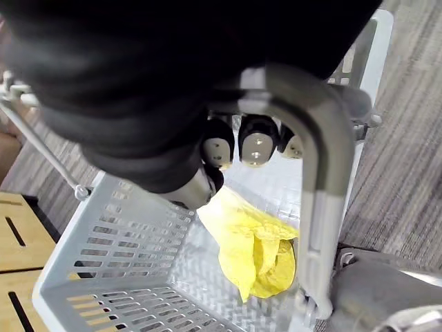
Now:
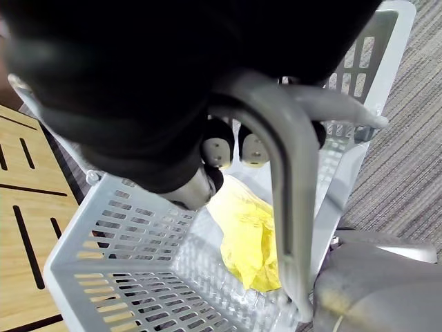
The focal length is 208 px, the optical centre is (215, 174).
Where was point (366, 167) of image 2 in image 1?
[354, 177]
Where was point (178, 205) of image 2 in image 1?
on the gripper
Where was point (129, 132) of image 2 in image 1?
on the gripper
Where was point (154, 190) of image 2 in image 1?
on the gripper
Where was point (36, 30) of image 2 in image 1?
on the gripper
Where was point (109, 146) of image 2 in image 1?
on the gripper
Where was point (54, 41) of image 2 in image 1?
on the gripper
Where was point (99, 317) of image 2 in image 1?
out of view
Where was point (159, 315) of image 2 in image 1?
out of view
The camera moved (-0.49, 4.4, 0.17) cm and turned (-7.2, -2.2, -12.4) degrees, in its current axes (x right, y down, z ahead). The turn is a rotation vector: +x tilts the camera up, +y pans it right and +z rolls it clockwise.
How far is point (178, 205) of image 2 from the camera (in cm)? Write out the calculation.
Match in image 1: it moves with the camera, so can't triangulate
Depth by eye ≈ 10.3 cm
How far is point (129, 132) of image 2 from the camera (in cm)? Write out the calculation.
Match in image 1: it moves with the camera, so can't triangulate
Depth by eye ≈ 5.4 cm
